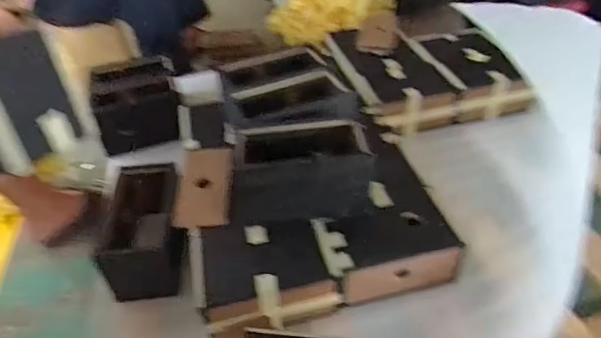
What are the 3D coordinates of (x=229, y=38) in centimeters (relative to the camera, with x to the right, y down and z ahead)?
(-26.2, -48.4, 158.8)

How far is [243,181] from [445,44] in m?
0.777

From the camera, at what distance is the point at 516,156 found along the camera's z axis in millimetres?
970

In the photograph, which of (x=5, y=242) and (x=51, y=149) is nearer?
(x=51, y=149)

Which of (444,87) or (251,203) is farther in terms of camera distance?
(444,87)

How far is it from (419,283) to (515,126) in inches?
19.32

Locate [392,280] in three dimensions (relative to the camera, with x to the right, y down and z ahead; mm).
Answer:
(152, 183, 705)

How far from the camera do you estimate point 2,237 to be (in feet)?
3.297

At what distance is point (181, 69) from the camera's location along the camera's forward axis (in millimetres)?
1579

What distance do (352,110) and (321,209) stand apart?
0.210 meters

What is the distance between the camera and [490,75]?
1.030 metres

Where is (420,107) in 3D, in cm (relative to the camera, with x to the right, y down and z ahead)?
(28.6, -14.6, 102.3)

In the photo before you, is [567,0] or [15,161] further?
[567,0]

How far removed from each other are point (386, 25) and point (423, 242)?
708 mm

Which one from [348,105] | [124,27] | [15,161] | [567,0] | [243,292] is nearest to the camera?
[15,161]

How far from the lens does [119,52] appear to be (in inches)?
58.71

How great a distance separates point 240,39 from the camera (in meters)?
1.589

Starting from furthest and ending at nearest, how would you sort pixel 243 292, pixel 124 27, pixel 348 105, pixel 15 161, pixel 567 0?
1. pixel 124 27
2. pixel 567 0
3. pixel 348 105
4. pixel 243 292
5. pixel 15 161

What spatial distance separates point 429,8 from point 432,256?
3.987 feet

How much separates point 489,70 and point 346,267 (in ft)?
2.253

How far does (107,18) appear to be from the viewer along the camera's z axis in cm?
143.3

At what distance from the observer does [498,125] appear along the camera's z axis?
3.319 ft

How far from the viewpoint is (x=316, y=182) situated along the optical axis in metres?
0.700
